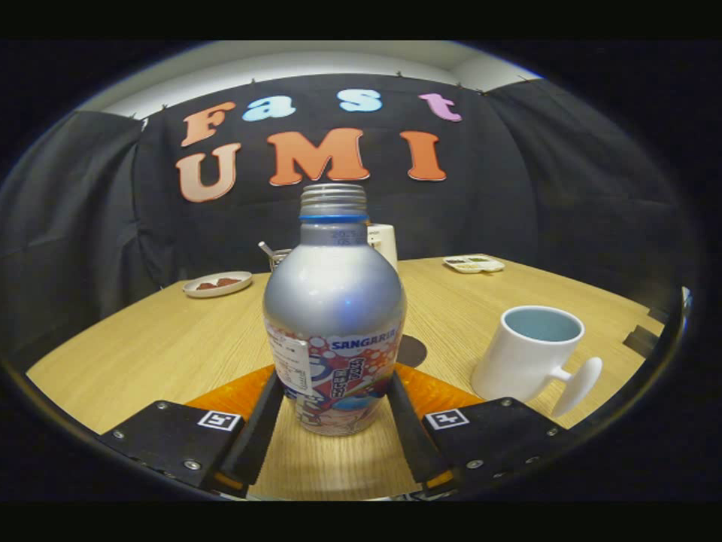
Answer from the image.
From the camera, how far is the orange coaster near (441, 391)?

~9.9 cm

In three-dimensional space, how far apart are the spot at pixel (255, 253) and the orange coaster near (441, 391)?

~76.7 cm

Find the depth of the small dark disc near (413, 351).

~24.4 cm

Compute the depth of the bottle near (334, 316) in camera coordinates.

~8.5 cm

